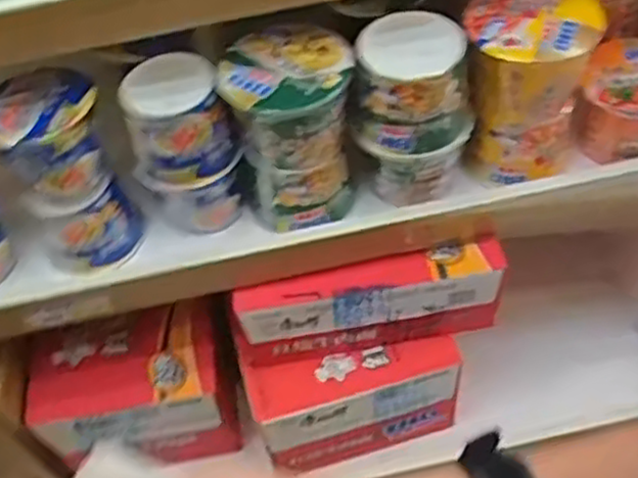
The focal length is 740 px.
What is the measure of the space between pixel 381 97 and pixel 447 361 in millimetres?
397

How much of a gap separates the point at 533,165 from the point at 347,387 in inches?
15.06

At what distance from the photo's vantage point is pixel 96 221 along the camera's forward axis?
2.922 ft

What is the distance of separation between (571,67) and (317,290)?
388 mm

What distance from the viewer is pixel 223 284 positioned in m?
0.950

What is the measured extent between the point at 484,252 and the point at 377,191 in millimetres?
158

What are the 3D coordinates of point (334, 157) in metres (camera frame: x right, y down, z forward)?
(0.019, -0.098, 0.894)

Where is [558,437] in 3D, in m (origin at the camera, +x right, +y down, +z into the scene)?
(0.361, 0.299, 1.120)

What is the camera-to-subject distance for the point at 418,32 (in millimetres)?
845

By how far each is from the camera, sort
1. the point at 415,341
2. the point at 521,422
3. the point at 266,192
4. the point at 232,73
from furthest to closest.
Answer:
the point at 521,422 → the point at 415,341 → the point at 266,192 → the point at 232,73

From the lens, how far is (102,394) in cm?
113.0

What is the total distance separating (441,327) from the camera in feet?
3.328

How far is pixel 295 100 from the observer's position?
2.619 feet

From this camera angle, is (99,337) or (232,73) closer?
(232,73)

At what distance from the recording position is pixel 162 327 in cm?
106.4

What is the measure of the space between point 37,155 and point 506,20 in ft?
1.797

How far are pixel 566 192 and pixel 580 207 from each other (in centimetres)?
4.3

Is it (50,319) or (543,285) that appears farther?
(543,285)

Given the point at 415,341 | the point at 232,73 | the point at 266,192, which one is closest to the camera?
the point at 232,73

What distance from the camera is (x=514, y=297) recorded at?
1263 millimetres

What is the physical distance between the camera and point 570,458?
1.095m

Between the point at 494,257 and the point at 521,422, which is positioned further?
the point at 521,422

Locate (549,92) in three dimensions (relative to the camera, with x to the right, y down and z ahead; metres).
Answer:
(0.256, -0.163, 0.826)
